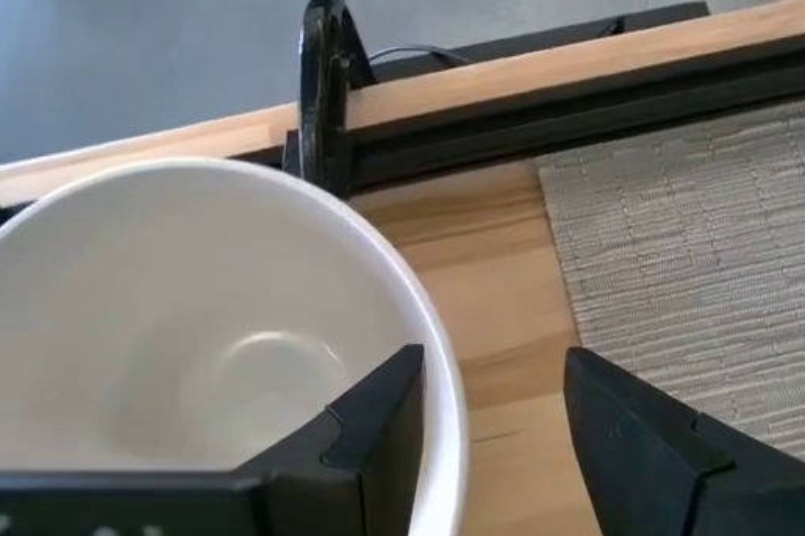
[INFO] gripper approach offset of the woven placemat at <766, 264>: 10.3 centimeters
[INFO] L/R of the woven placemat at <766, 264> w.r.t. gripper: Right
